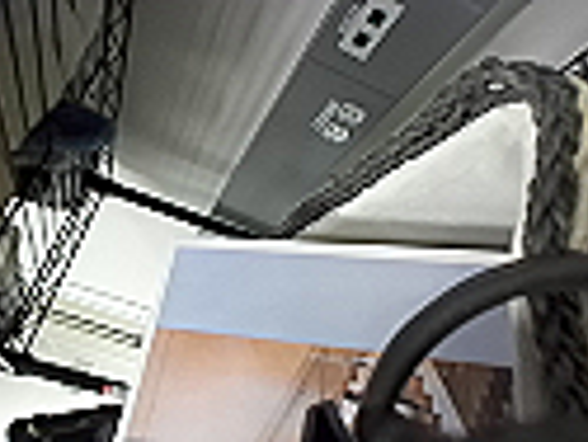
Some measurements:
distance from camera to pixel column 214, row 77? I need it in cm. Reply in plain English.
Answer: 56.3 cm from the camera.
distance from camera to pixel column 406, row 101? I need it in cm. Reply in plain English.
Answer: 51.8 cm from the camera.
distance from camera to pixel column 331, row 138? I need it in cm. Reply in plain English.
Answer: 55.3 cm from the camera.
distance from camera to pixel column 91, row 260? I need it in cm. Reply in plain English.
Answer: 121.0 cm from the camera.
